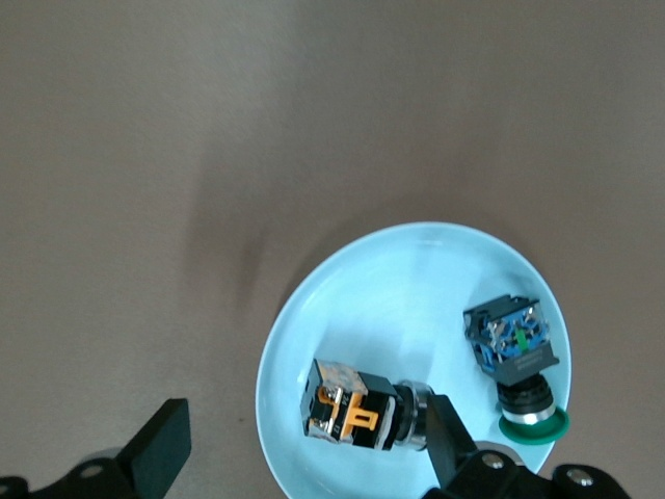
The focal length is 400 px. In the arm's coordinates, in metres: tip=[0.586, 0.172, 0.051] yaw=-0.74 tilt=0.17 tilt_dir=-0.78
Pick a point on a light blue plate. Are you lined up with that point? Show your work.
Light blue plate: pixel (379, 307)
Spot straight below the gripper: (299, 358)
Gap right in the image: about 0.046 m
Gap up in the image: about 0.025 m
Image right, in the arm's axes = (cos(yaw), sin(yaw)) = (cos(-0.74), sin(-0.74)) = (0.738, -0.674)
Image up, in the arm's axes = (-sin(yaw), cos(yaw)) = (0.674, 0.738)
Move = gap right * image right + gap up * image up = 0.046 * (0.738, -0.674) + 0.025 * (0.674, 0.738) = (0.051, -0.013) m
Goal = tip + move = (0.586, 0.172) + (0.051, -0.013) = (0.637, 0.159) m
Length of the move = sqrt(0.051^2 + (-0.013)^2) = 0.053 m
Lined up (within 0.02 m)? 0.053 >= 0.02, so no
